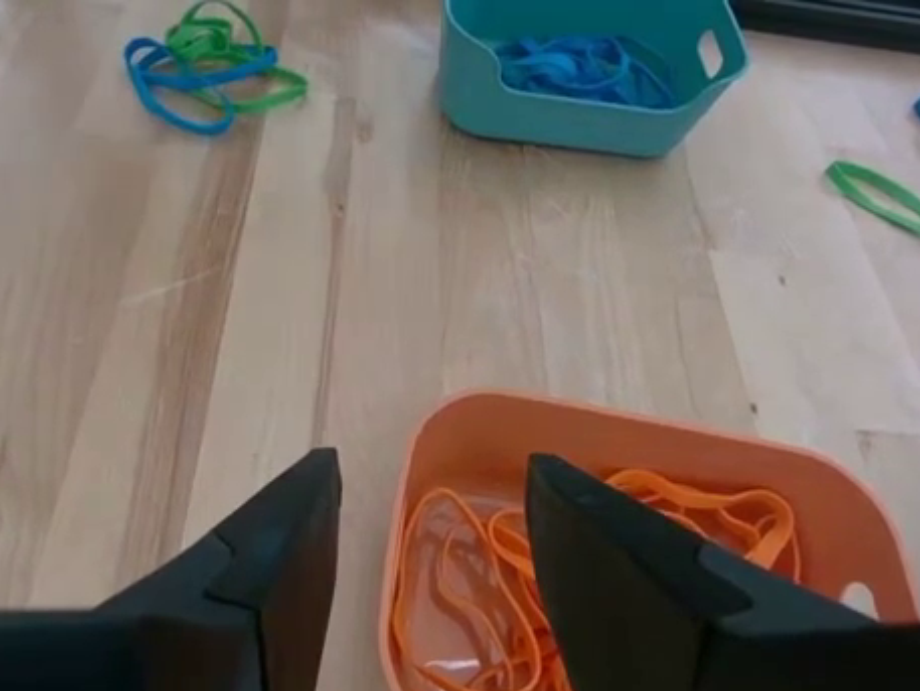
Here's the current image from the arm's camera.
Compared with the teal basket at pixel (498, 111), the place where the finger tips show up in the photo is lower.
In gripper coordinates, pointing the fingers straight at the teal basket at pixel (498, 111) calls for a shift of 0.05 meters right and 0.06 meters up.
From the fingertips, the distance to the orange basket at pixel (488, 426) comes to 0.11 meters.
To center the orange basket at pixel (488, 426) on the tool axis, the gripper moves 0.03 meters right and 0.04 meters down.
